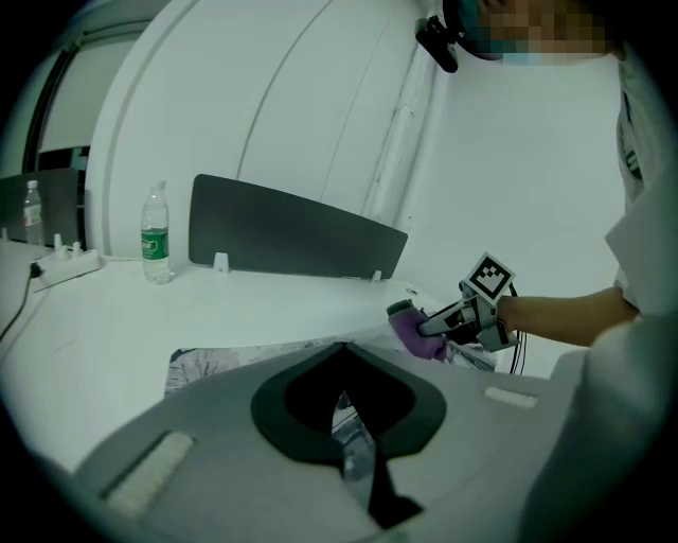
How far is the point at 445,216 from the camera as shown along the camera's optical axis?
2.457 feet

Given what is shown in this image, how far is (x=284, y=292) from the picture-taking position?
425 mm

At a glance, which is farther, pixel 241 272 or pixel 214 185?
pixel 241 272

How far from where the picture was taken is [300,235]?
1.560 feet

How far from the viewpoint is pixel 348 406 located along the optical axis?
0.18 metres

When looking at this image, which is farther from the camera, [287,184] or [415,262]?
[415,262]

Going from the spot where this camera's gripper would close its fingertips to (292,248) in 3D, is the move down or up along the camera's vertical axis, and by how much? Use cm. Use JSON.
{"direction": "up", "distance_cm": 11.4}

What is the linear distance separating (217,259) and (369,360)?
0.47 meters

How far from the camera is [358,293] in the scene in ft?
1.85

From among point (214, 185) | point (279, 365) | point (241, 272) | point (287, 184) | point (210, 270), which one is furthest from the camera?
point (287, 184)

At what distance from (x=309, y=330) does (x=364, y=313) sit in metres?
0.19

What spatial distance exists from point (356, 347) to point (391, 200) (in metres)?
0.80

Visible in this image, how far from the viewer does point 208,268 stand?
0.39 m

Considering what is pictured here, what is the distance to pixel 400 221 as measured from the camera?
736 millimetres

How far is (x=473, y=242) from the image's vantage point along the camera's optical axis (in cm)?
64.4

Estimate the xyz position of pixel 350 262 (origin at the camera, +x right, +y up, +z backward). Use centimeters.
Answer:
(3.7, 2.2, -61.4)

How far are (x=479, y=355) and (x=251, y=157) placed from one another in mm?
948

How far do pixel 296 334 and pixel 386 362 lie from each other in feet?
0.84

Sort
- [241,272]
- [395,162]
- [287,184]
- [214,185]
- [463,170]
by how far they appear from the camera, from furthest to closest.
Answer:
[463,170] → [395,162] → [287,184] → [241,272] → [214,185]

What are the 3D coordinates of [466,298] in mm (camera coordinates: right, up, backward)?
(223, -54, -237)

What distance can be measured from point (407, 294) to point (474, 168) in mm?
759

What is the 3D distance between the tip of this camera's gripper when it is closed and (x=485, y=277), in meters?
0.24

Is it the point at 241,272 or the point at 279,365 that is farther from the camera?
the point at 241,272

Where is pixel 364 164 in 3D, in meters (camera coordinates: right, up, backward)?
(0.104, 0.440, -0.608)

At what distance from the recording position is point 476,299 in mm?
207

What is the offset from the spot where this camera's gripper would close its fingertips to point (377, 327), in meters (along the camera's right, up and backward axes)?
(0.089, -0.102, -0.290)

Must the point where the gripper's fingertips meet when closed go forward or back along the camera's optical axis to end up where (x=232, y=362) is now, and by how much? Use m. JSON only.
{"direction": "forward", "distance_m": 0.081}
